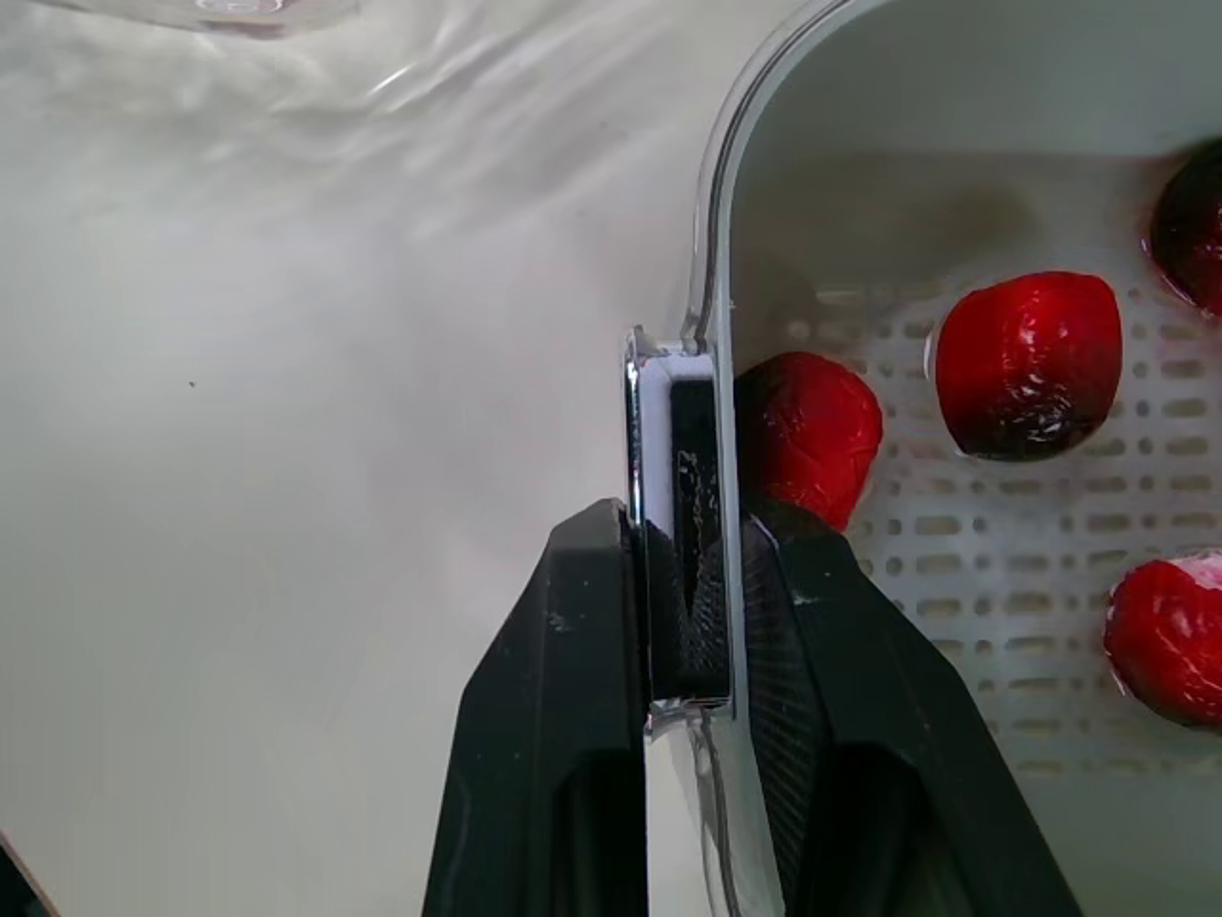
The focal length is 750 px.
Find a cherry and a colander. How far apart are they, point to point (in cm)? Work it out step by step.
Cherry: pixel (1169, 633), depth: about 13.0 cm
Colander: pixel (953, 543), depth: about 14.3 cm
Difference in the image plane: about 3.6 cm
Depth difference = 14.3 - 13.0 = 1.3 cm
Total distance = sqrt(difference in the image plane^2 + depth difference^2) = sqrt(3.6^2 + 1.3^2) = 3.8 cm
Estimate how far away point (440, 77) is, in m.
0.163
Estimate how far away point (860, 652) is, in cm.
6.4
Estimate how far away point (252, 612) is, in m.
0.156
